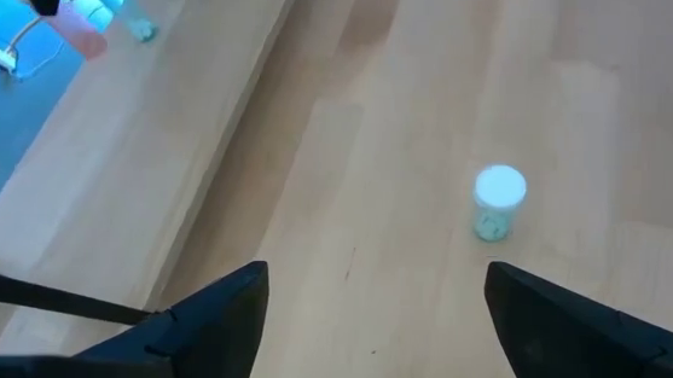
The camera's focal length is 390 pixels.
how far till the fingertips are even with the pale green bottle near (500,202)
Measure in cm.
About 10.7 cm.
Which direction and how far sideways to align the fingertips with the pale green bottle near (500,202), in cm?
Right 7.7 cm.
